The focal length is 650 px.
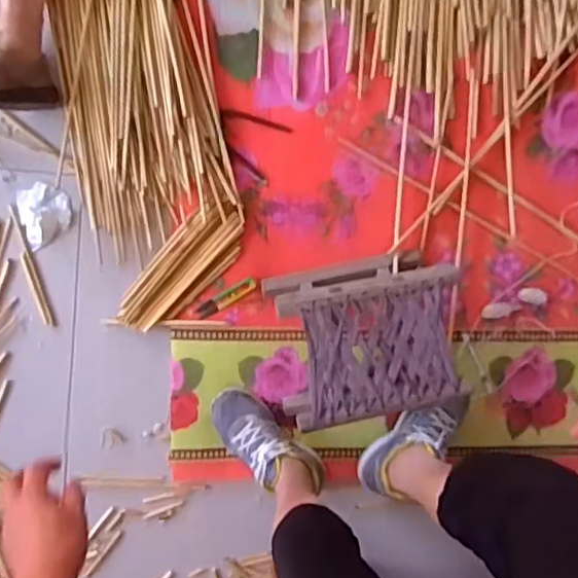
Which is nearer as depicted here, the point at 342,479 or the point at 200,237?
the point at 200,237

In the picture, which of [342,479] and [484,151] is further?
[342,479]

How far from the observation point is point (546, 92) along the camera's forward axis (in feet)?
3.793

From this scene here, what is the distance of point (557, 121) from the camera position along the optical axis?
118.0cm

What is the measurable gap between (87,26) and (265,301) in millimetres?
534

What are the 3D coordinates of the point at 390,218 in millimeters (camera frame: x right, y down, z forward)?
(166, -119, 1141)

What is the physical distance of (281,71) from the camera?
43.11 inches

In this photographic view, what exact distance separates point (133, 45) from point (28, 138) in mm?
227

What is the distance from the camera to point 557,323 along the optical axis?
47.65 inches

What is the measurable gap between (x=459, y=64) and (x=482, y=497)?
70.9 centimetres

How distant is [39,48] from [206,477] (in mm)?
776

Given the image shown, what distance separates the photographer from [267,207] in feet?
3.659

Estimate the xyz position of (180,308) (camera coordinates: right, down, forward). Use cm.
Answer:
(-19.2, 3.4, 111.5)

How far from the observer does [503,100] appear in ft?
3.759

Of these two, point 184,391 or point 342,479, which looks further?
point 342,479

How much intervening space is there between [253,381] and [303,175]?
367mm

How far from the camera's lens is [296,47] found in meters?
1.094

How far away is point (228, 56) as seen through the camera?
1077 mm

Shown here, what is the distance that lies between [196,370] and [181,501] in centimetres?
24.9

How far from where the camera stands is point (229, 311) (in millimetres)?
1126

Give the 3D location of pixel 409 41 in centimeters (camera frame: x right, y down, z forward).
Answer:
(19.3, -40.8, 111.5)
